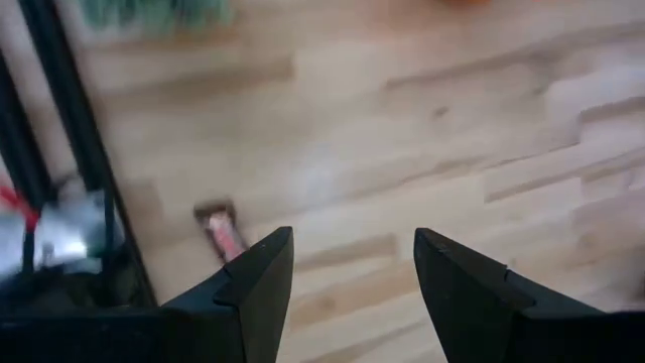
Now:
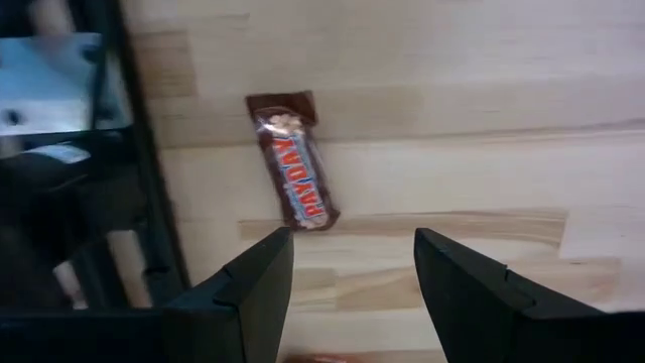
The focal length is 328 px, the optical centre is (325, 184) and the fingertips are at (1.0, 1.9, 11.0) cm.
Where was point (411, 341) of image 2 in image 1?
[331, 346]
